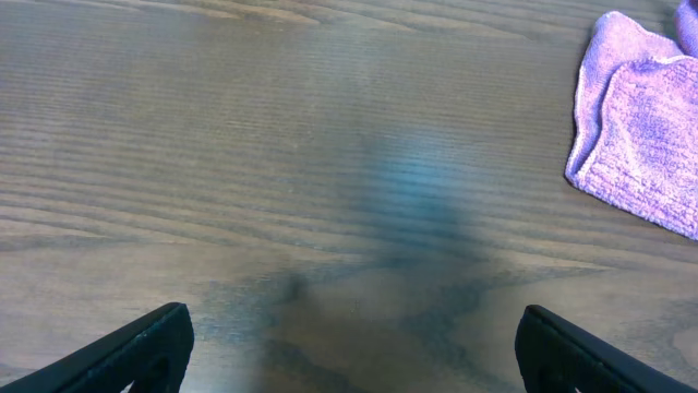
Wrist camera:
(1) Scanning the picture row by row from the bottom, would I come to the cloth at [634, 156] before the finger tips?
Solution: no
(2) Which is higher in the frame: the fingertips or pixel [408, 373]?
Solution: the fingertips
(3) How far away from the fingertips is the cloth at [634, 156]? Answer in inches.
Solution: 8.9
